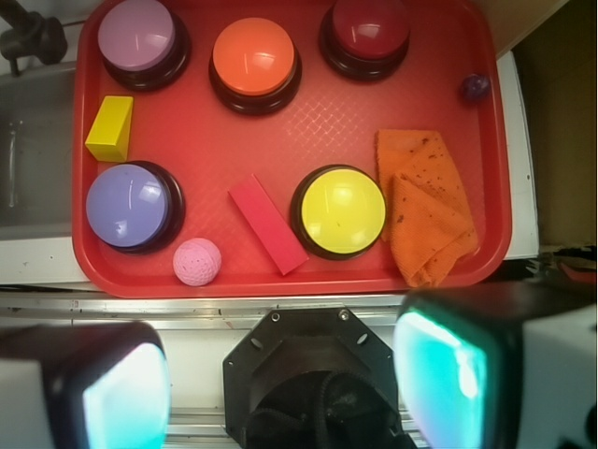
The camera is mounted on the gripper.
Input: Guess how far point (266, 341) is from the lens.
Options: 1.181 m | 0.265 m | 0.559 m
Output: 0.265 m
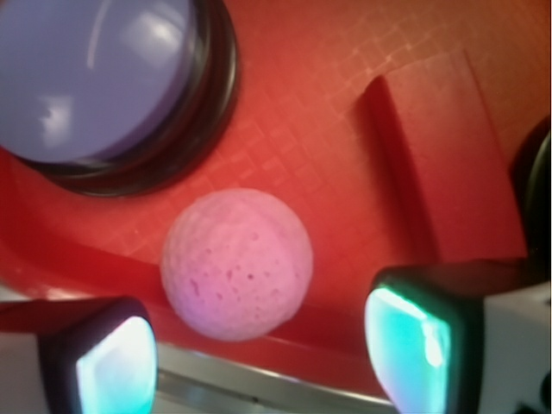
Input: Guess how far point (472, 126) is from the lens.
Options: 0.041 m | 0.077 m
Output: 0.077 m
